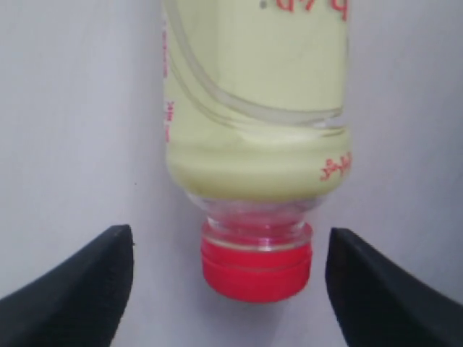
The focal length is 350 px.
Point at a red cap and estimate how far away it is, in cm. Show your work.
Pixel: (251, 276)
Endpoints: (203, 268), (309, 274)
Span in the image = √((309 - 203)² + (274 - 268)²) = 106 px
Real span ≈ 3.4 cm
Distance = focal length × real span / span in the image = 350 × 3.4 / 106 = 11.2 cm
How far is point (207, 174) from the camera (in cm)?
9.9
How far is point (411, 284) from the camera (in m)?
0.083
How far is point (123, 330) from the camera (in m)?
0.182
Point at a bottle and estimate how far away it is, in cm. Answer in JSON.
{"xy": [257, 137], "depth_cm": 9.6}
